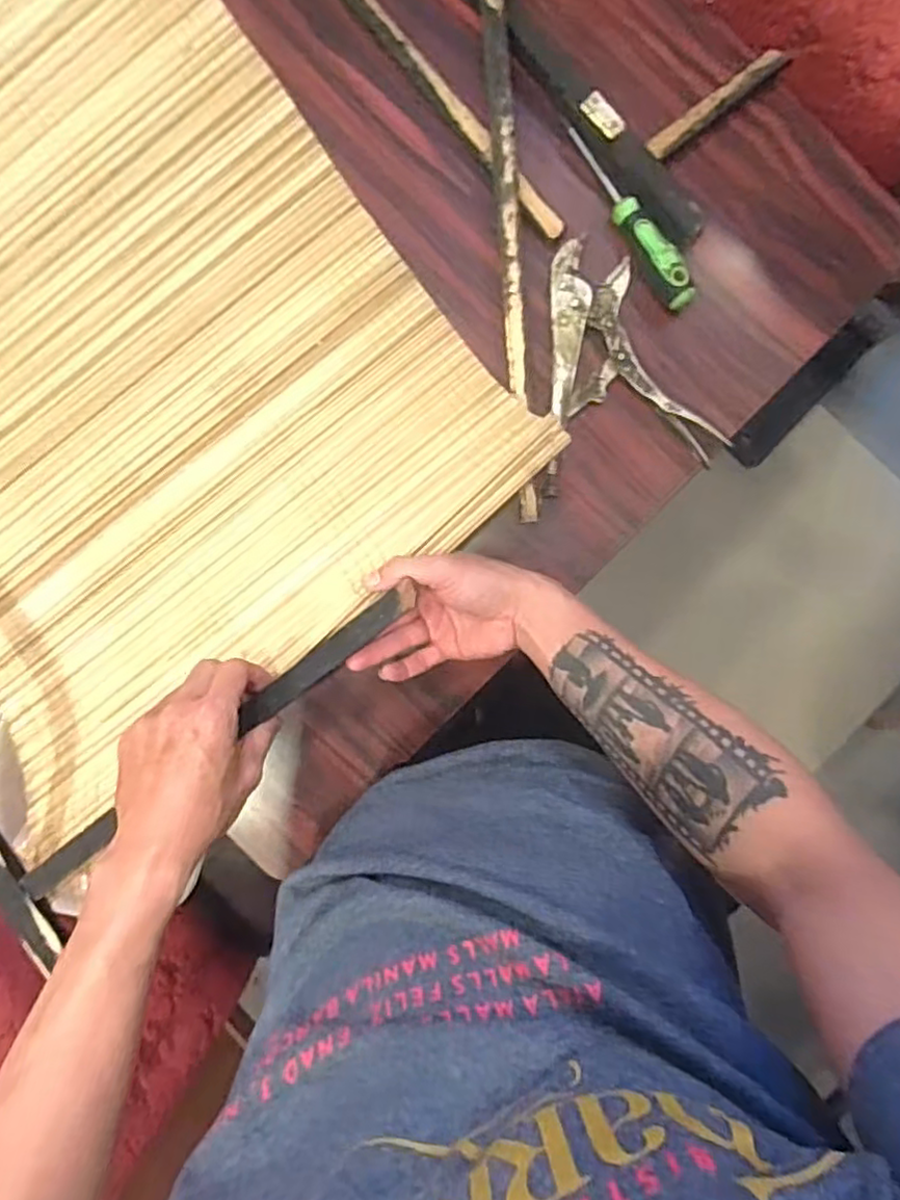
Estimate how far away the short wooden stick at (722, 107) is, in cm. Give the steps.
Edge pixels: (651, 154), (786, 52)
Physical span across the line of sight ≈ 14.3 cm
Span in the image = √((786 − 651)² + (154 − 52)²) = 169 px
Focal length ≈ 680 px
Depth = focal length × physical span ÷ span in the image = 680 × 14.3 ÷ 169 = 57.5 cm
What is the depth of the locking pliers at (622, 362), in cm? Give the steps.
Edge pixels: (578, 240), (704, 466)
Physical span across the line of sight ≈ 22.3 cm
Span in the image = √((704 − 578)² + (466 − 240)²) = 259 px
Depth = focal length × physical span ÷ span in the image = 680 × 22.3 ÷ 259 = 58.5 cm
